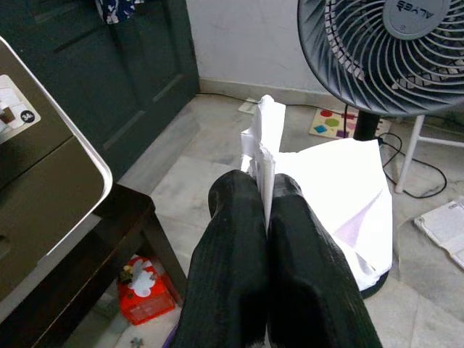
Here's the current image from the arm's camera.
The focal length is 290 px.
From the camera's viewpoint, the closer of pixel [139, 111] and the crumpled white paper located at [326, 197] is the crumpled white paper located at [326, 197].
The depth of pixel [344, 194] is 12.8 cm.
From where the picture was taken, pixel [339, 153] is about 12.9 cm away.
